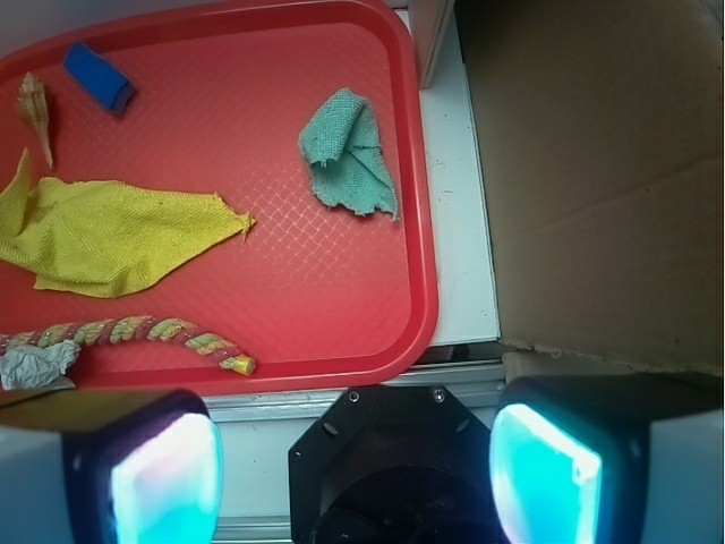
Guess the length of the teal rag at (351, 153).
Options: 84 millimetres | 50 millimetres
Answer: 84 millimetres
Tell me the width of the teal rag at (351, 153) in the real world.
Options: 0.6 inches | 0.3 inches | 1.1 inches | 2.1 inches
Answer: 2.1 inches
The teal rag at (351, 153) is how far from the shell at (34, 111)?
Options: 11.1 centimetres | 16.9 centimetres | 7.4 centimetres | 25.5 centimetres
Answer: 25.5 centimetres
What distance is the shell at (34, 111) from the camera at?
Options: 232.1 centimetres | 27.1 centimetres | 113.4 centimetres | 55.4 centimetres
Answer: 27.1 centimetres
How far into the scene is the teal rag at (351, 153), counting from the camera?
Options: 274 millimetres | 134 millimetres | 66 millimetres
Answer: 274 millimetres
